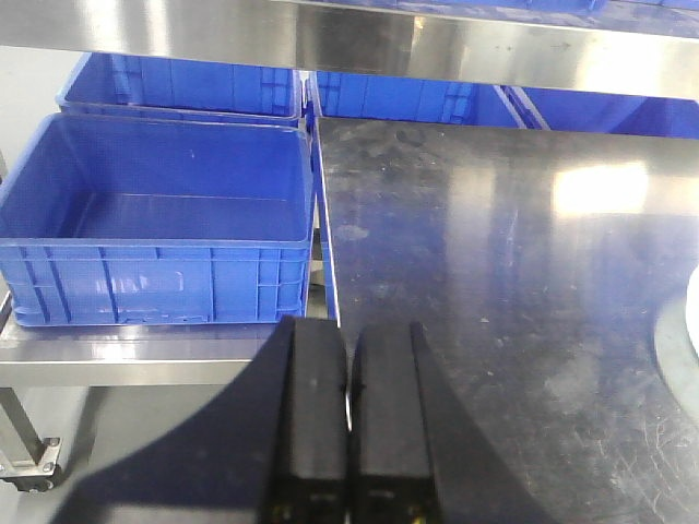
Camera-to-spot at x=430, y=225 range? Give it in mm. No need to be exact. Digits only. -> 417
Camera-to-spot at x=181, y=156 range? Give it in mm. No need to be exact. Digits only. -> 1006
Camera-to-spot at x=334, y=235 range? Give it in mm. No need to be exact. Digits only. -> 394
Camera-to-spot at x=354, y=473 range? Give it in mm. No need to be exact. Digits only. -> 84
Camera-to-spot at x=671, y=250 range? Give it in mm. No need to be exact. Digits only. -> 434
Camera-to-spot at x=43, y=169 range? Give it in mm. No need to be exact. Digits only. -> 879
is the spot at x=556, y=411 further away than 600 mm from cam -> no
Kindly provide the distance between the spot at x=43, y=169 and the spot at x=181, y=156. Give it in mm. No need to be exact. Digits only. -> 234
